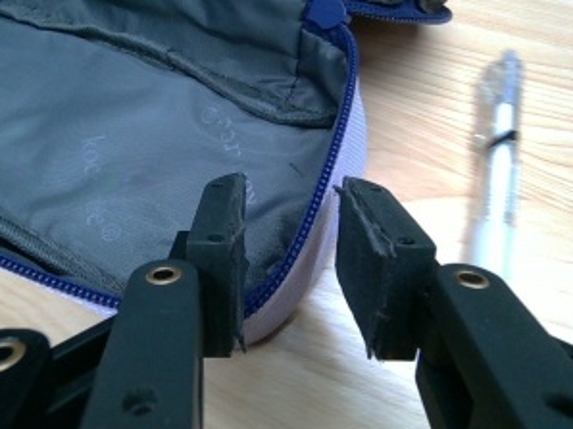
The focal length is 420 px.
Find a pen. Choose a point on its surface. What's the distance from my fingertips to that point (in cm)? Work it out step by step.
Where the fingertips would meet: pixel (291, 222), depth ~ 11.2 cm
Pen: pixel (498, 135), depth ~ 15.8 cm
Forward = object depth - fingertip depth = 15.8 - 11.2 = 4.6 cm
Right of the fingertips ~ 8.2 cm
Down from the fingertips ~ -3.0 cm
Distance = sqrt(forward**2 + right**2 + down**2) = sqrt(4.6**2 + 8.2**2 + (-3.0)**2) = 9.9 cm
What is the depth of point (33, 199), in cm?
12.6
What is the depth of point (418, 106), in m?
0.166
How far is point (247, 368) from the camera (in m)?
0.114
